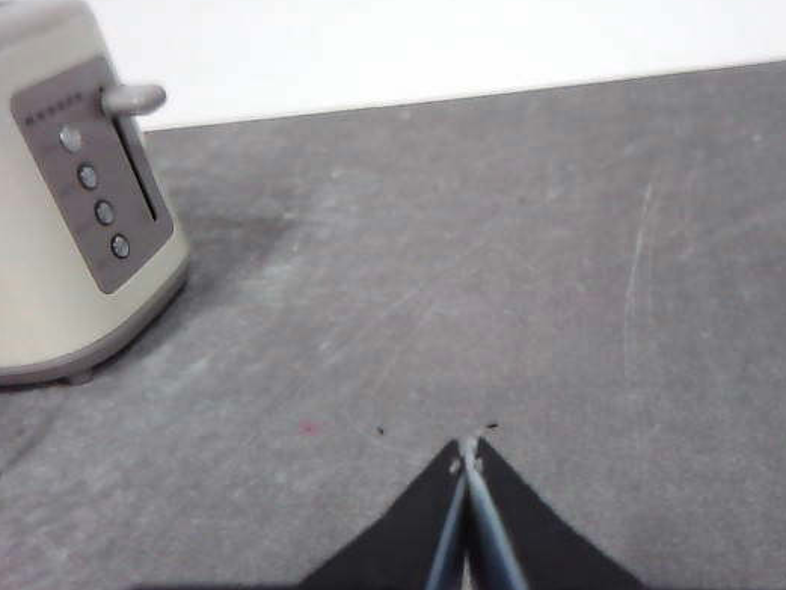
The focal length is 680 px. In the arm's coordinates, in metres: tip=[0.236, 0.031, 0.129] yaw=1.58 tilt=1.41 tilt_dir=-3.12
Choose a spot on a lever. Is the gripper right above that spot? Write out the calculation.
Lever: pixel (132, 100)
Spot straight below the gripper: below the image
Error right in the image ≈ -0.177 m
Error up in the image ≈ 0.281 m
Image right, in the arm's axes = (cos(yaw), sin(yaw)) = (cos(1.58), sin(1.58)) = (-0.009, 1.000)
Image up, in the arm's axes = (-sin(yaw), cos(yaw)) = (-1.000, -0.009)
Move = error right * image right + error up * image up = -0.177 * (-0.009, 1.000) + 0.281 * (-1.000, -0.009) = (-0.279, -0.180) m
New position = tip + move = (0.236, 0.031) + (-0.279, -0.180) = (-0.043, -0.149) m
Length of the move = sqrt((-0.279)^2 + (-0.180)^2) = 0.332 m
Lined up (within 0.02 m)? 0.332 >= 0.02, so no
